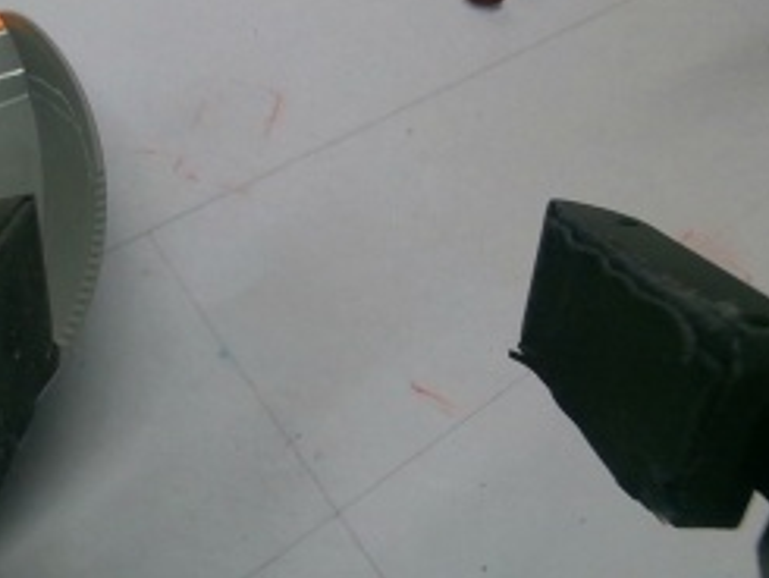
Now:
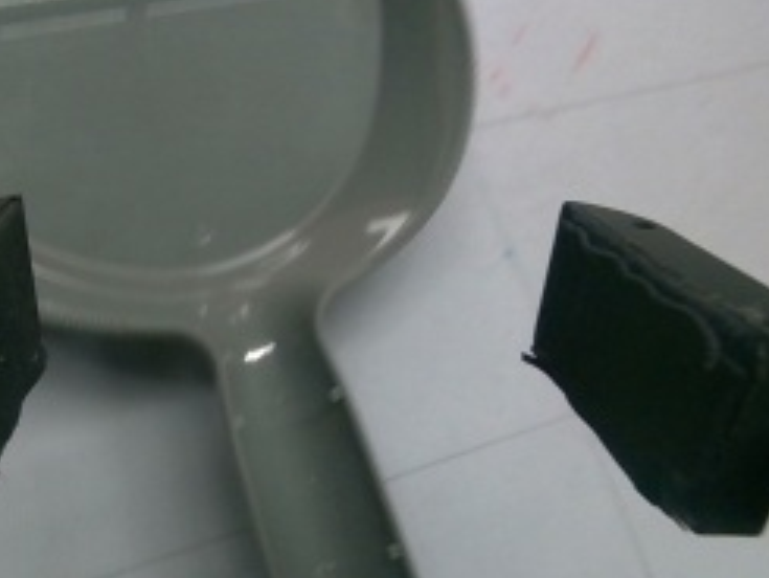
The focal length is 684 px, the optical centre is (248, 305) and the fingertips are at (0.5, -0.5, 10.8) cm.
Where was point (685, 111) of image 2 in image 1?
[389, 148]
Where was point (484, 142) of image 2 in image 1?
[178, 237]
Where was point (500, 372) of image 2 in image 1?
[238, 495]
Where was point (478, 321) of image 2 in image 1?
[201, 443]
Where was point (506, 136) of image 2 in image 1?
[202, 224]
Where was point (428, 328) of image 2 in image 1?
[142, 468]
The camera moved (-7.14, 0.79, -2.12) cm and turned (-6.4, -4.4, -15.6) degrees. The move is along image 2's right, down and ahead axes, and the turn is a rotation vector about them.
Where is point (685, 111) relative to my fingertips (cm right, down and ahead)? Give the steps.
In image 1: (389, 148)
Lens distortion: small
With the camera's turn undone = (389, 148) rotated by (6.4, 4.4, 15.6) degrees = (499, 116)
Disparity in x = 499 - 685 = -186 px
Pixels from centre = 499 - 248 = 251 px
Depth = (focal length * move right - pixels from centre * move ahead) / disparity = (684 * (-7.14) - 251 * (-2.12)) / (-186) = (-4883.76 - (-532.12)) / (-186) = -4351.64 / (-186) = 23.4 cm
Right of the camera ~ 15.1 cm
Down from the camera ~ -6.7 cm
From the fingertips = (right, down, depth) - fingertips = (15.1, -6.7, 23.4) - (0.5, -0.5, 10.8) = (14.6, -6.2, 12.6) cm
Between the fingers? no
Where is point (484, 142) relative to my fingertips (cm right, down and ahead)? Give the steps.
In image 1: (178, 237)
Lens distortion: small
With the camera's turn undone = (178, 237) rotated by (6.4, 4.4, 15.6) degrees = (261, 150)
Disparity in x = 261 - 484 = -223 px
Pixels from centre = 261 - 248 = 13 px
Depth = (focal length * move right - pixels from centre * move ahead) / disparity = (684 * (-7.14) - 13 * (-2.12)) / (-223) = (-4883.76 - (-27.56)) / (-223) = -4856.2 / (-223) = 21.8 cm
Right of the camera = (x - centre x) * depth / focal length = (484 - 248) * 21.8 / 684 = 7.5 cm
Down from the camera = (y - centre y) * depth / focal length = (142 - 305) * 21.8 / 684 = -5.2 cm
From the fingertips = (right, down, depth) - fingertips = (7.5, -5.2, 21.8) - (0.5, -0.5, 10.8) = (7.0, -4.7, 11.0) cm
Between the fingers? no
